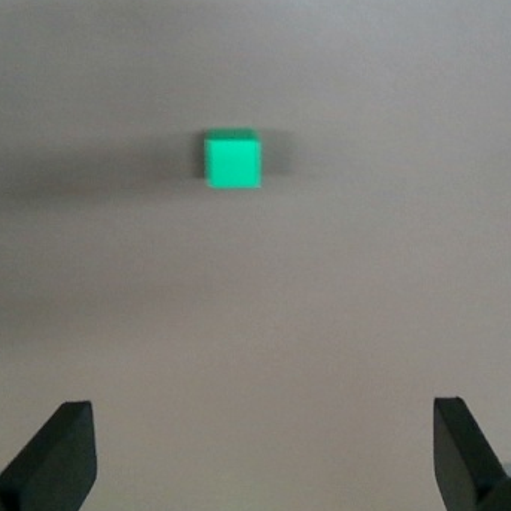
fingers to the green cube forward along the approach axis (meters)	0.260
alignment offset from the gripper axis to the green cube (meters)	left: 0.036, up: 0.061
